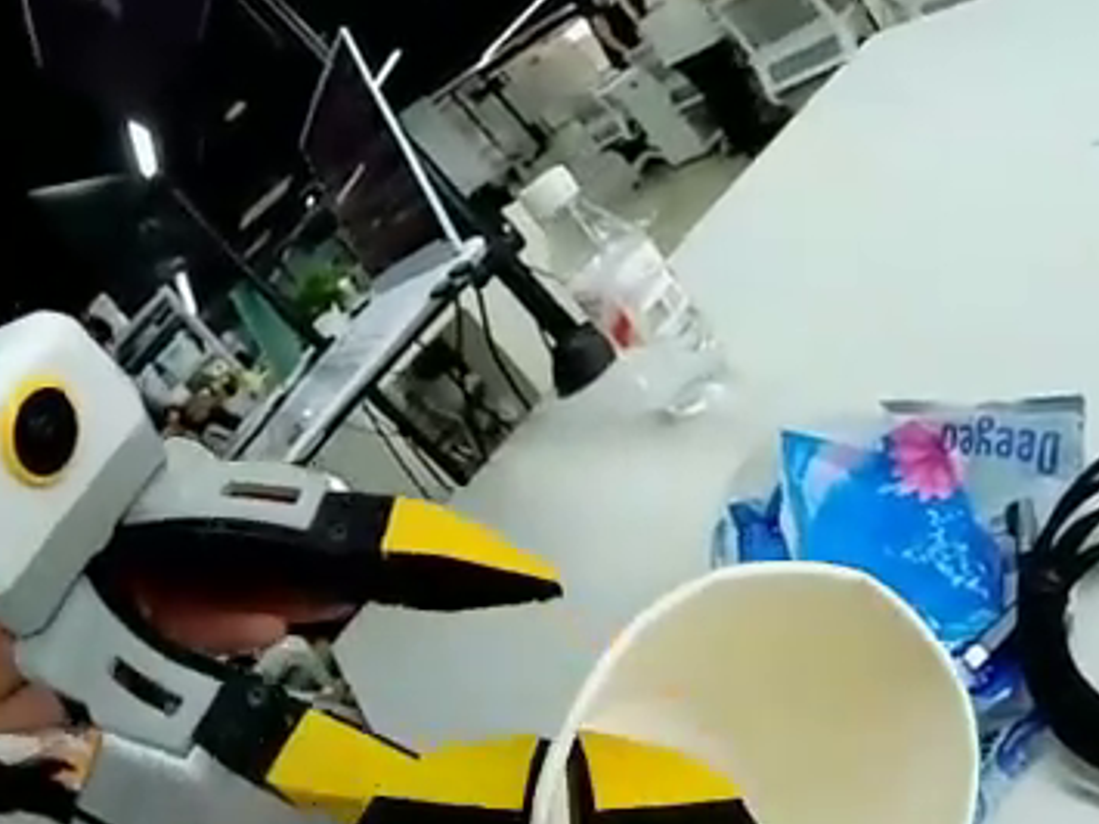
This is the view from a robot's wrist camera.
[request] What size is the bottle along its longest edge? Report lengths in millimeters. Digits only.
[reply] 178
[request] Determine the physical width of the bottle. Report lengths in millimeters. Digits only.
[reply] 59
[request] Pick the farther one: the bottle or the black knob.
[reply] bottle
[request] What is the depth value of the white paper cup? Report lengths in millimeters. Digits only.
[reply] 107
